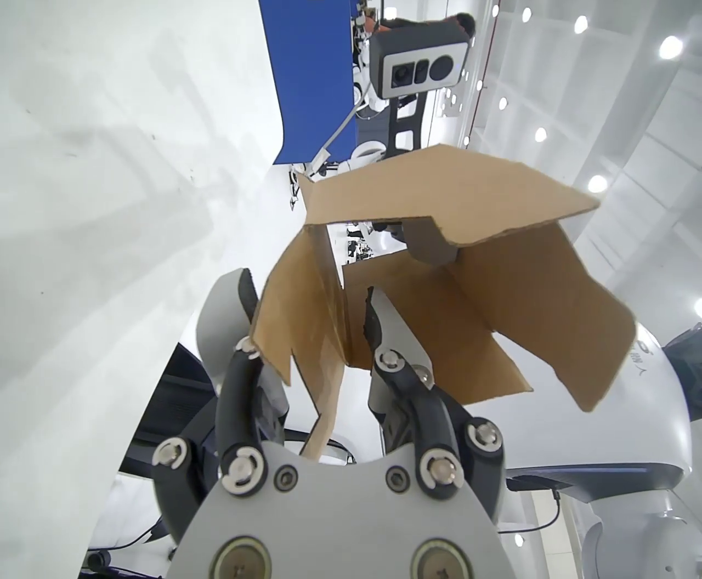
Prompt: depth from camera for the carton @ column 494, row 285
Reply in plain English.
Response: Estimated at 5.0 inches.

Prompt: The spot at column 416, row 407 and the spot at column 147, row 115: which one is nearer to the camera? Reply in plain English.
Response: It's the spot at column 416, row 407.

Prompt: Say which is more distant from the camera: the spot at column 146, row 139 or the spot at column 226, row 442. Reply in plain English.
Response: The spot at column 146, row 139 is more distant.

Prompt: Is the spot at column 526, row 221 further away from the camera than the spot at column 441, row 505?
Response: Yes.

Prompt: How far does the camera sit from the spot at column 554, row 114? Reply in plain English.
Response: That's 182.3 inches.

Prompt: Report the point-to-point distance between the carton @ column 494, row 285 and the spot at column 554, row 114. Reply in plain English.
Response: I get 272.6 inches.

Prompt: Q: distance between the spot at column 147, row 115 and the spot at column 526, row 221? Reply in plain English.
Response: Close to 11.2 inches.

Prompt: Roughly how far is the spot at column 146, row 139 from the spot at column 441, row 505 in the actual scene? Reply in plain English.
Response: Somewhere around 11.6 inches.

